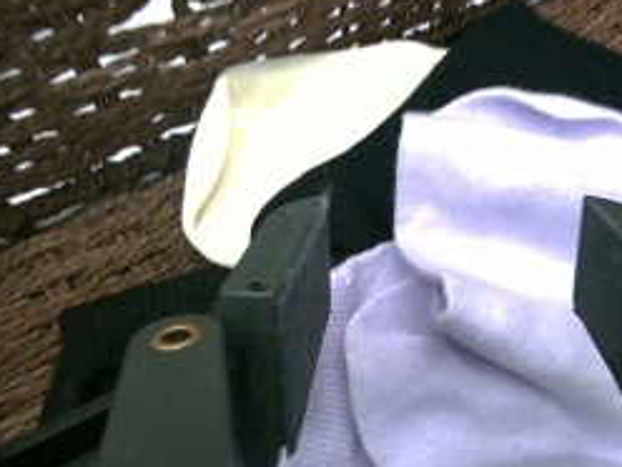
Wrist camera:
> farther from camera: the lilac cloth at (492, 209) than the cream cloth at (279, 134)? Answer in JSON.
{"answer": false}
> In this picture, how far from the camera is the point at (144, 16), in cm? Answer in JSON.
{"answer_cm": 15.5}
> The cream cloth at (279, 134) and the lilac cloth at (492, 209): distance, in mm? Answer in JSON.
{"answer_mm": 74}
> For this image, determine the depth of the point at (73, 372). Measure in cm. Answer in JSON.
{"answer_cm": 15.5}
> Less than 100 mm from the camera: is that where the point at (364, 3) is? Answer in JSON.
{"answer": false}
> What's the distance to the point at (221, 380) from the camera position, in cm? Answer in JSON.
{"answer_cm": 6.4}
